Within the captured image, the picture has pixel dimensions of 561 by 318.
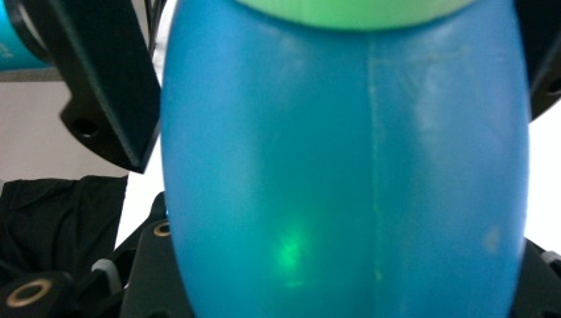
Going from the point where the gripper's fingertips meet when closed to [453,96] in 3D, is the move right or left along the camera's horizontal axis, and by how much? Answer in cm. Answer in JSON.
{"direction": "right", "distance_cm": 1.8}

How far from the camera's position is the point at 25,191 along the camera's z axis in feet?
1.130

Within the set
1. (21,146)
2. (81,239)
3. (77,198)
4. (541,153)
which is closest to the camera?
(541,153)

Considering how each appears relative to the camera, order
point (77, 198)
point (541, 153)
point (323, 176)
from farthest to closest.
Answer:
point (77, 198), point (541, 153), point (323, 176)

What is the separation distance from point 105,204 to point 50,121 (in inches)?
34.02

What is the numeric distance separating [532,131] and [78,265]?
0.485 meters

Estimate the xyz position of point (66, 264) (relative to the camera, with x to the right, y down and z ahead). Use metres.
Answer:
(-0.238, 0.117, 0.319)

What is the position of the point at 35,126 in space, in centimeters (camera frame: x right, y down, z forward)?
(-83.2, -11.3, 97.0)

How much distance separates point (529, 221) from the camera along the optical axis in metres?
0.222

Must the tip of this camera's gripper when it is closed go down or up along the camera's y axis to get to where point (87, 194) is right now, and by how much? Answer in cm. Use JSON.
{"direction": "down", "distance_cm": 3.5}

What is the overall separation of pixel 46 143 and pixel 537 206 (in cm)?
120.4

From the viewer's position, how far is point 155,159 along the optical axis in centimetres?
26.2

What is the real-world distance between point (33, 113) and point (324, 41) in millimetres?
1296

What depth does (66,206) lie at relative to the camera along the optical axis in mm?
345

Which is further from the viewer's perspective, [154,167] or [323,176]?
[154,167]

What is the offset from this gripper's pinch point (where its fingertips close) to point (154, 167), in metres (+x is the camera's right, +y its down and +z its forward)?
(-0.121, -0.001, 0.145)

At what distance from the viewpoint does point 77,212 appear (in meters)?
0.343

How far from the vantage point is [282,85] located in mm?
43

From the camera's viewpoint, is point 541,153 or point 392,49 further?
point 541,153

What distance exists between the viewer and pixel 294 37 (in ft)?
0.141

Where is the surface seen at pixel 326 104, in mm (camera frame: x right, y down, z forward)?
(7, -8, 43)

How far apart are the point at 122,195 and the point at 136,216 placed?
0.527 feet

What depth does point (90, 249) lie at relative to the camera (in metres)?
0.329

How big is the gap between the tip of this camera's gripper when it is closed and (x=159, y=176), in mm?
181

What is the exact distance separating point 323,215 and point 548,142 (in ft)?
1.042

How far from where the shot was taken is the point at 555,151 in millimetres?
250

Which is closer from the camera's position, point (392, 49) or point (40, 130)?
point (392, 49)
